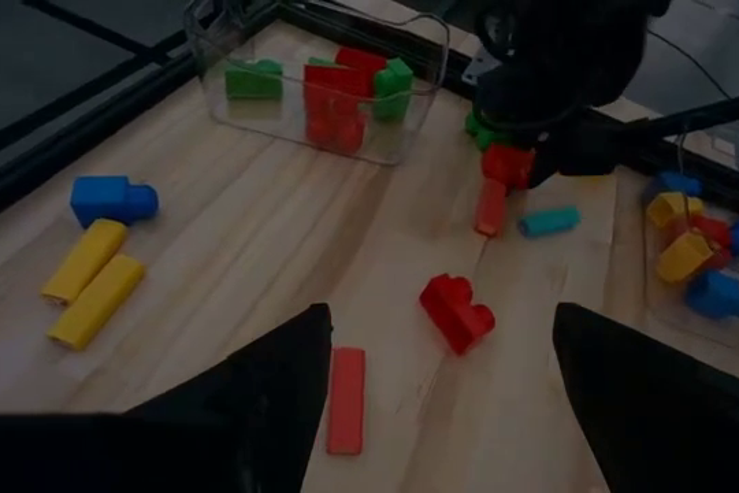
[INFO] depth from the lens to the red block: 0.37 m
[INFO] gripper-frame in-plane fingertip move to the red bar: left by 0.06 m, down by 0.16 m
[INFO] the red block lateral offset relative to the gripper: right by 0.03 m
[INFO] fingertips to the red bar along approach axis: 0.17 m
